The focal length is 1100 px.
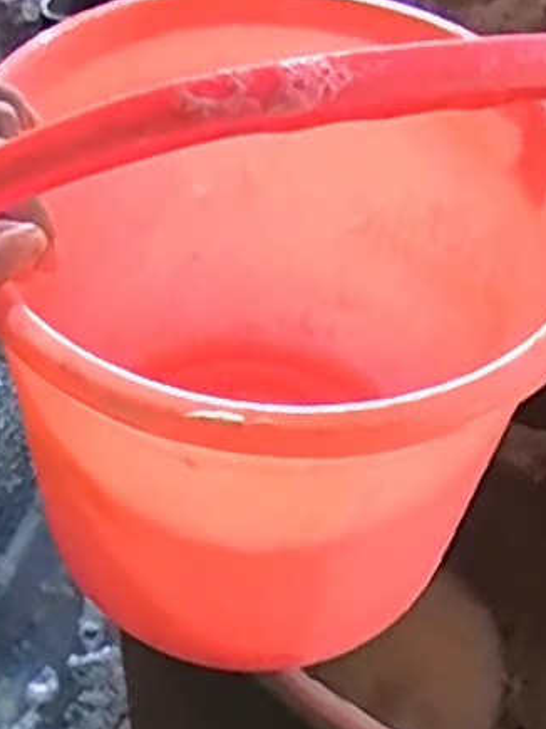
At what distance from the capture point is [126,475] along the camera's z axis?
1.459ft

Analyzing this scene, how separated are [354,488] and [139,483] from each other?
8.6 cm

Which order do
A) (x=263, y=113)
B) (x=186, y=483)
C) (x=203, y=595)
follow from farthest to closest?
(x=203, y=595), (x=186, y=483), (x=263, y=113)

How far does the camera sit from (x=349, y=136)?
604 mm

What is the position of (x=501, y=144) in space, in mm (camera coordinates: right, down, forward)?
(110, -106, 530)

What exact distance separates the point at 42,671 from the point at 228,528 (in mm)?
1131

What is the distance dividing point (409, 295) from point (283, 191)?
9.7cm

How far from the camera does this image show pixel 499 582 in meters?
1.500

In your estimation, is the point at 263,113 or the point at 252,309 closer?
the point at 263,113

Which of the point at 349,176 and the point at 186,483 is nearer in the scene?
the point at 186,483

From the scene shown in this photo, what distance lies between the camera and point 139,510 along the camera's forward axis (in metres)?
0.460

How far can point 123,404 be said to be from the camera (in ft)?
1.254

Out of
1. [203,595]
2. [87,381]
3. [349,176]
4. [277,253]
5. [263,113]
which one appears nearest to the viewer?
[263,113]

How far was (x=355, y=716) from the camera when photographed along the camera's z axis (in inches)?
22.76

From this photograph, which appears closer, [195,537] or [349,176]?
[195,537]

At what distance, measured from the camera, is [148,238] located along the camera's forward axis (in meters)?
0.649

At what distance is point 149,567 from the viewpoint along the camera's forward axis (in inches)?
19.47

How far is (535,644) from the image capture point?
57.20 inches

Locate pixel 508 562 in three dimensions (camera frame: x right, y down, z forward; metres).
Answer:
(0.313, 0.263, 1.517)

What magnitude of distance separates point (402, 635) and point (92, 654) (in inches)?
17.56

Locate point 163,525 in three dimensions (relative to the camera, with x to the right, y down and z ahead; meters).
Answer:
(-0.046, 0.067, 0.460)

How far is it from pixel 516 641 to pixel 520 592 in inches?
2.59

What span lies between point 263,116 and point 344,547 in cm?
21.1
